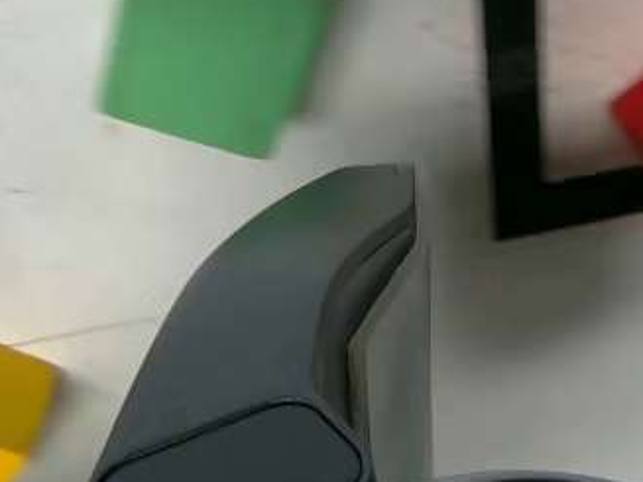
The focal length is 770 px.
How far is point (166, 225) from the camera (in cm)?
22.9
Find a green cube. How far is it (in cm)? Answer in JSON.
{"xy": [225, 14], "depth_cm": 16.2}
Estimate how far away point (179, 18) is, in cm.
16.0
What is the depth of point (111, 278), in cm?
23.5
